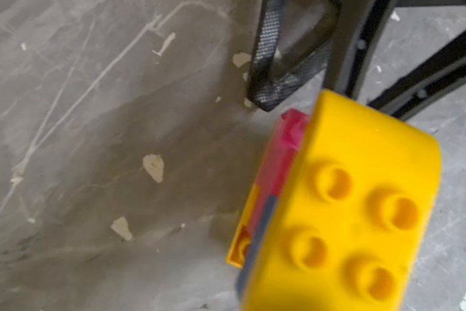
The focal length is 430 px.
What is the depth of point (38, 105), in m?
0.20
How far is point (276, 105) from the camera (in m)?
0.20
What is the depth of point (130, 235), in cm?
19.4
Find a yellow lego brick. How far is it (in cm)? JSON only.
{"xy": [333, 263], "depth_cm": 10.5}
